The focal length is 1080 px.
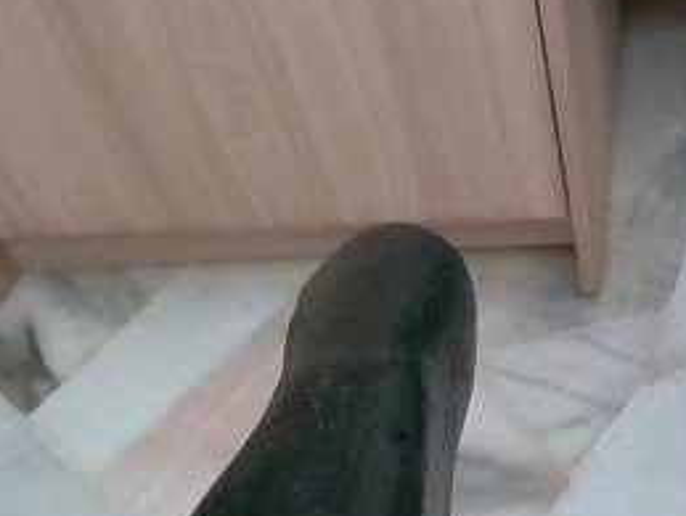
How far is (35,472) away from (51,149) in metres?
0.26

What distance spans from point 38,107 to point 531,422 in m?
0.44

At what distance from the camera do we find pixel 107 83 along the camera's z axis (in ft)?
2.69

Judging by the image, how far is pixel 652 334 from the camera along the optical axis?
82.9 centimetres

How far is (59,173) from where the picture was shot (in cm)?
90.4

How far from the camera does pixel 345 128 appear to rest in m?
0.80

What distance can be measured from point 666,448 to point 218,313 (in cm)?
41.4

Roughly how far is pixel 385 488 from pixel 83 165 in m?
0.86

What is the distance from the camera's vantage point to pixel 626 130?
1.01 meters

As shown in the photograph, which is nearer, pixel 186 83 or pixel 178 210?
pixel 186 83

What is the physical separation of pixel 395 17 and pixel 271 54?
0.323 ft

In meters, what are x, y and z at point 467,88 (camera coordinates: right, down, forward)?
(0.089, -0.119, 0.749)

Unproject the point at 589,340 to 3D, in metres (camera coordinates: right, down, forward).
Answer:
(0.200, 0.067, 0.844)

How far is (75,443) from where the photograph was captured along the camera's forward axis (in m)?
0.91

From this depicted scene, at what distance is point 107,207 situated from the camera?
0.92 metres

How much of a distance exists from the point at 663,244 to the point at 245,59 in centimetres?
38.6

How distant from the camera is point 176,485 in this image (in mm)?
852

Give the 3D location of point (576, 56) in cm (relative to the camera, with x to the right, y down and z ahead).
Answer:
(16.6, -14.2, 74.3)

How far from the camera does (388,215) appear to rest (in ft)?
2.81
